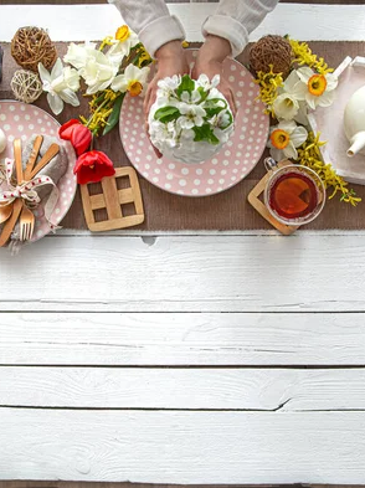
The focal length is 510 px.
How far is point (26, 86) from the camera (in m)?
1.010
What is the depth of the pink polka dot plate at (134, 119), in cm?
100.7
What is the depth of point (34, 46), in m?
0.990
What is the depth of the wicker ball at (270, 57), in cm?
97.9
